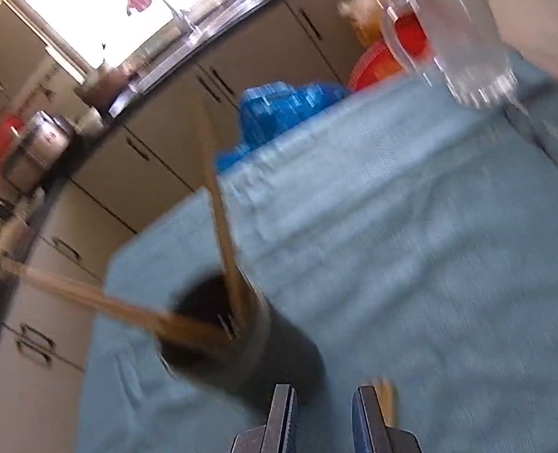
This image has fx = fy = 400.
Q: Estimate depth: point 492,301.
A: 248 mm
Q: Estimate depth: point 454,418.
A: 212 mm
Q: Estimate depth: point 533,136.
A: 313 mm
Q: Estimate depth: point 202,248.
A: 511 mm
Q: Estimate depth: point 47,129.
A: 1465 mm
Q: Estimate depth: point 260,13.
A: 1228 mm
